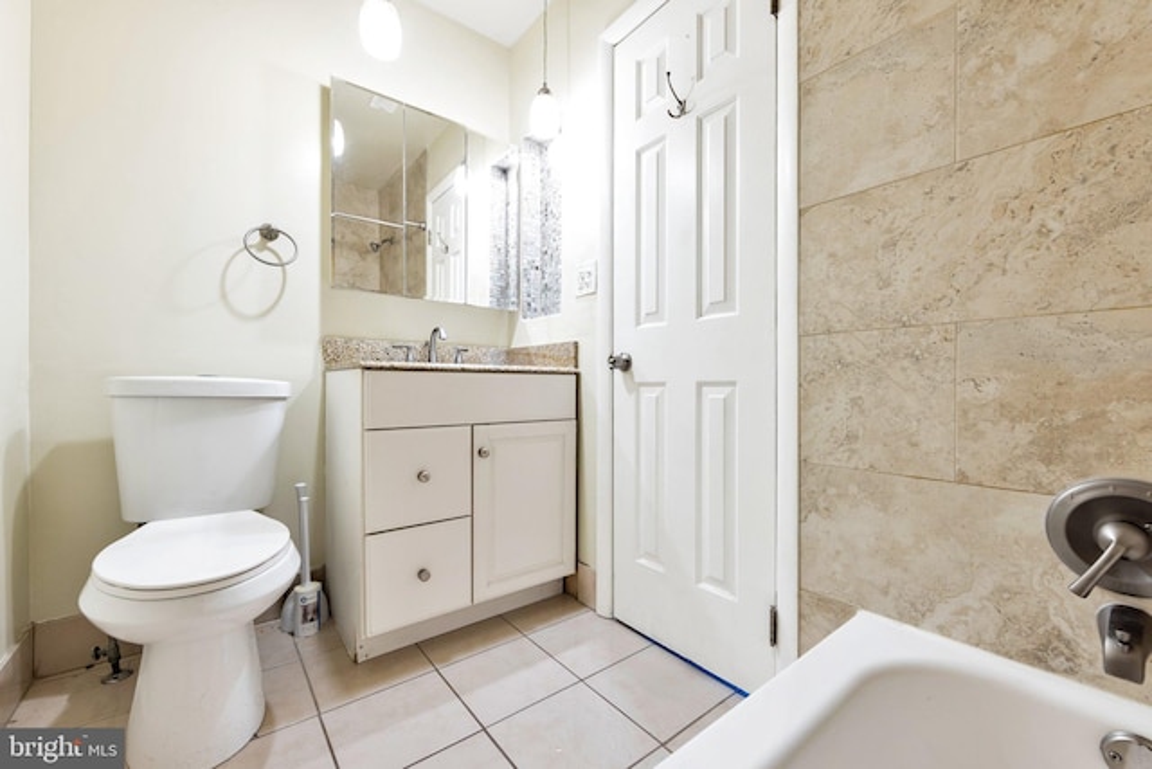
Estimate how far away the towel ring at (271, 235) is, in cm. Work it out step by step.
Edge pixels: (241, 245), (298, 245)
True size ~ 18.8 cm
Size in the image = 298 - 241 = 57 px
Focal length ~ 470 px
Distance from the camera = focal length * true size / size in the image = 470 * 18.8 / 57 = 155.0 cm
